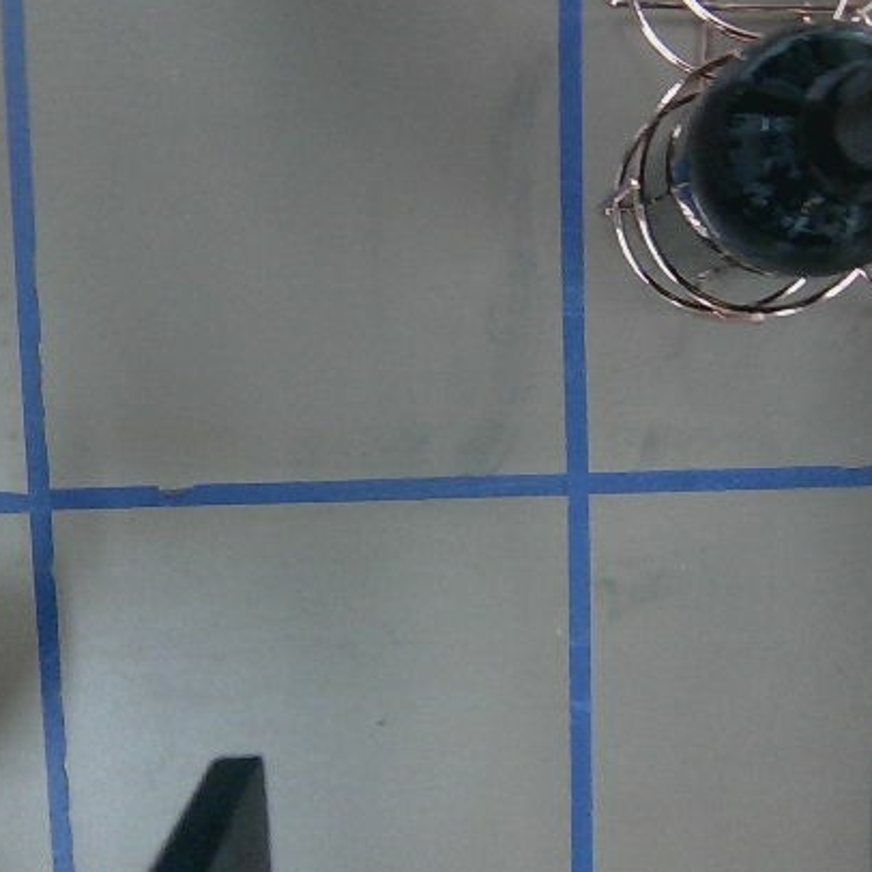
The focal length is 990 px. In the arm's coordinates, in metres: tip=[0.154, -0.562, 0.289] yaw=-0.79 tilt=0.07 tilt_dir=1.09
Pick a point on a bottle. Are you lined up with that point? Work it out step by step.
Bottle: pixel (821, 140)
Spot straight below the gripper: (532, 513)
Error right in the image: about 0.070 m
Error up in the image: about 0.121 m
Image right, in the arm's axes = (cos(yaw), sin(yaw)) = (cos(-0.79), sin(-0.79)) = (0.704, -0.710)
Image up, in the arm's axes = (-sin(yaw), cos(yaw)) = (0.710, 0.704)
Move = error right * image right + error up * image up = 0.070 * (0.704, -0.710) + 0.121 * (0.710, 0.704) = (0.135, 0.035) m
New position = tip + move = (0.154, -0.562) + (0.135, 0.035) = (0.289, -0.527) m
Distance to move = sqrt(0.135^2 + 0.035^2) = 0.139 m
Lined up (within 0.02 m)? 0.139 >= 0.02, so no
